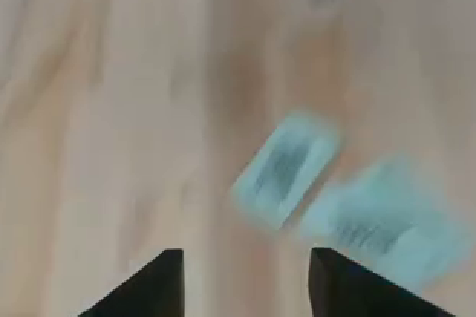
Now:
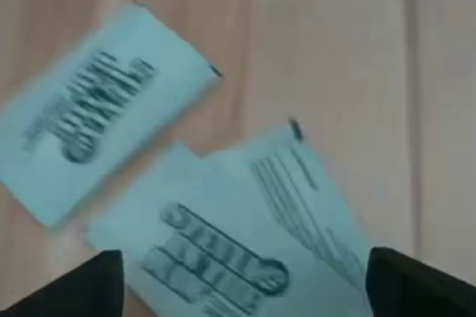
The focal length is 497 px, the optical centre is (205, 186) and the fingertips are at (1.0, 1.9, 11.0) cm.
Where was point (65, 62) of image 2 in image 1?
[262, 151]
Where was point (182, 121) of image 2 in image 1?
[328, 171]
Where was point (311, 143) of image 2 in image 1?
[397, 172]
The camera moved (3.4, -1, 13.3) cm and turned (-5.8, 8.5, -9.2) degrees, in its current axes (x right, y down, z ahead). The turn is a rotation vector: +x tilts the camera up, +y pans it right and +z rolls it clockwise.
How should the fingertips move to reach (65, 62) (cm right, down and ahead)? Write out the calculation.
In image 1: (262, 151)
Lens distortion: small
Corrected for the turn = (262, 151) rotated by (5.8, -8.5, 9.2) degrees = (197, 104)
Disparity in x = 197 − 65 = 132 px
Pixels from centre = 197 − 205 = -8 px
Depth = (focal length × move right − pixels from centre × move ahead) ÷ disparity = (497 × 3.4 − (-8) × 13.3) ÷ 132 = (1689.8 − (-106.4)) ÷ 132 = 1796.2 ÷ 132 = 13.6 cm
Right of the camera = (x − centre x) × depth ÷ focal length = (65 − 205) × 13.6 ÷ 497 = -3.8 cm
Down from the camera = (y − centre y) × depth ÷ focal length = (62 − 186) × 13.6 ÷ 497 = -3.4 cm
Offset = (right, down, depth) − fingertips = (-3.8, -3.4, 13.6) − (1.0, 1.9, 11.0) = (-4.8, -5.3, 2.6) cm
Would closing now pinch that exact spot? no
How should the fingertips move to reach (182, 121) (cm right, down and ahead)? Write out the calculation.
In image 1: (328, 171)
Lens distortion: small
Corrected for the turn = (328, 171) rotated by (5.8, -8.5, 9.2) degrees = (258, 135)
Disparity in x = 258 − 182 = 76 px
Pixels from centre = 258 − 205 = 53 px
Depth = (focal length × move right − pixels from centre × move ahead) ÷ disparity = (497 × 3.4 − 53 × 13.3) ÷ 76 = (1689.8 − 704.9) ÷ 76 = 984.9 ÷ 76 = 13.0 cm
Right of the camera = (x − centre x) × depth ÷ focal length = (182 − 205) × 13.0 ÷ 497 = -0.6 cm
Down from the camera = (y − centre y) × depth ÷ focal length = (121 − 186) × 13.0 ÷ 497 = -1.7 cm
Offset = (right, down, depth) − fingertips = (-0.6, -1.7, 13.0) − (1.0, 1.9, 11.0) = (-1.6, -3.6, 2.0) cm
Would closing now pinch that exact spot? no
